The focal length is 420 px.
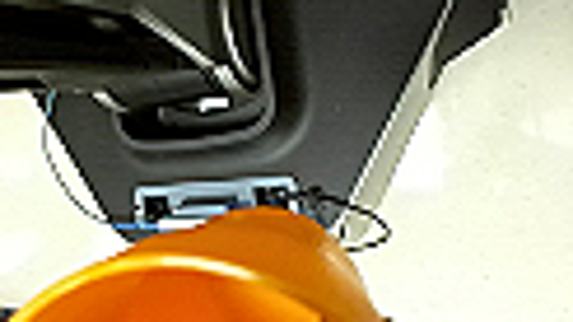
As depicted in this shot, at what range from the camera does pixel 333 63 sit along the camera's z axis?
0.433m

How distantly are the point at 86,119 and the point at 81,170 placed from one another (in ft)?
0.235

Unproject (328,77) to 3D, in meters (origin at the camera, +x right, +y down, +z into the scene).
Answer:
(0.044, -0.088, 0.436)

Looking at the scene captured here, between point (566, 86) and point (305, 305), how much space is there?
0.702 meters

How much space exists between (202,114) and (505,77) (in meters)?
0.478

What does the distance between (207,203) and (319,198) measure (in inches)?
5.55

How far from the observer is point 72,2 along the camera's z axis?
0.275 meters

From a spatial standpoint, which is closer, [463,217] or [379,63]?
[379,63]

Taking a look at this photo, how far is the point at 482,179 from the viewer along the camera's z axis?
2.320 feet

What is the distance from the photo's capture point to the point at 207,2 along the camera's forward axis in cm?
38.2

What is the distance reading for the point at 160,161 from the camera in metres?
0.524

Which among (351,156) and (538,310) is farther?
(538,310)

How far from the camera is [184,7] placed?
360 mm

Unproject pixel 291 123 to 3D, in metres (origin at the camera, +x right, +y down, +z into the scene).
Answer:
(0.005, -0.040, 0.452)

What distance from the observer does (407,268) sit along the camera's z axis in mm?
782

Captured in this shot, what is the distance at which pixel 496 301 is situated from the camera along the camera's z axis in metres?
0.742

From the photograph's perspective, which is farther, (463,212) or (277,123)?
(463,212)

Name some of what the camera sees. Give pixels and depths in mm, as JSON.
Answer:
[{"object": "orange-yellow bowl", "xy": [207, 301], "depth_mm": 174}]
